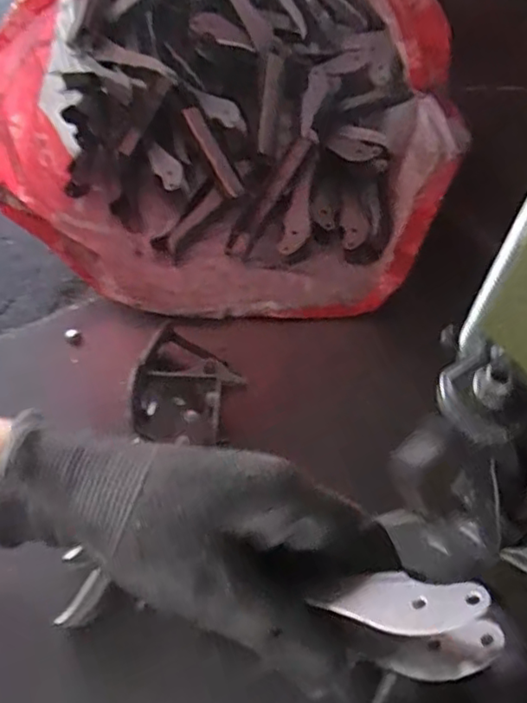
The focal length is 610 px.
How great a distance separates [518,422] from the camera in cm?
19.8

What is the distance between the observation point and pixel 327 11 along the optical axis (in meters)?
0.544

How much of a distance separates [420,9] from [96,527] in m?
0.333

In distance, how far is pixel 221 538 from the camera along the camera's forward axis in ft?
0.692

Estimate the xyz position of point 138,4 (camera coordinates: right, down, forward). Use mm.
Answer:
(-112, -308, 515)

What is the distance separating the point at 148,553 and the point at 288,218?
343 mm

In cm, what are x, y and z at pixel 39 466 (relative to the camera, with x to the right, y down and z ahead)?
(-8.1, 4.1, 22.5)

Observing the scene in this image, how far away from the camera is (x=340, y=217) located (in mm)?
506

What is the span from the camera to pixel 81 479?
0.733ft

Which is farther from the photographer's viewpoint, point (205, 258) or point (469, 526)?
point (205, 258)

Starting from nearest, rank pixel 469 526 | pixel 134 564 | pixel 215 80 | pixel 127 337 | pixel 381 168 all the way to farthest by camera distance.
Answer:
pixel 134 564
pixel 469 526
pixel 127 337
pixel 381 168
pixel 215 80

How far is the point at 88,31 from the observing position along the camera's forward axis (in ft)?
1.860

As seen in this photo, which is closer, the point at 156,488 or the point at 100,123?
the point at 156,488

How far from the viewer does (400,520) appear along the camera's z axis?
0.958ft

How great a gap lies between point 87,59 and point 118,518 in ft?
1.706

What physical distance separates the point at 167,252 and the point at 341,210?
15.0cm

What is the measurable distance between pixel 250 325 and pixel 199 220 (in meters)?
0.109

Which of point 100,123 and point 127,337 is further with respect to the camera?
point 100,123

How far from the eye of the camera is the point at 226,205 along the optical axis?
50.8 centimetres

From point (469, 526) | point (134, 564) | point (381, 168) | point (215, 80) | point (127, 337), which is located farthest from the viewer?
point (215, 80)

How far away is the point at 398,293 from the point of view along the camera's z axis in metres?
0.457

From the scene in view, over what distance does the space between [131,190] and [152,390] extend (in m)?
0.209

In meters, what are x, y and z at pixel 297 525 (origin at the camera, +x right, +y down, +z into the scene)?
(0.012, 0.060, 0.221)
